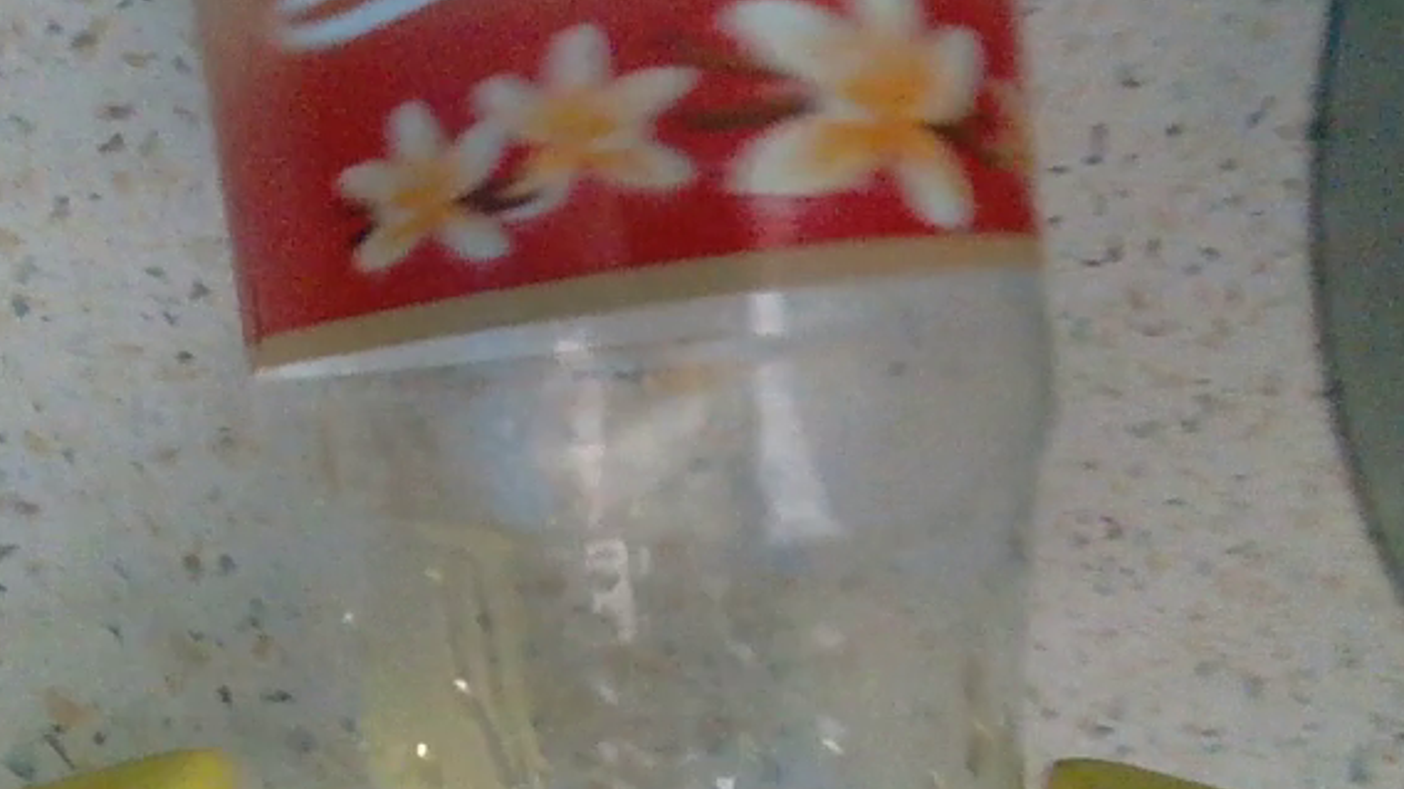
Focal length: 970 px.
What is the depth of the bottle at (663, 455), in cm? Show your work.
Actual span ≈ 9.0 cm
Edges: (325, 455), (1036, 455)
Span in pixels = 1036 - 325 = 711 px
Distance = focal length * actual span / span in pixels = 970 * 9.0 / 711 = 12.3 cm
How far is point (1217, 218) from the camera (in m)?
0.133
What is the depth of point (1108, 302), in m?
0.129
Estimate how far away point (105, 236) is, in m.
0.098
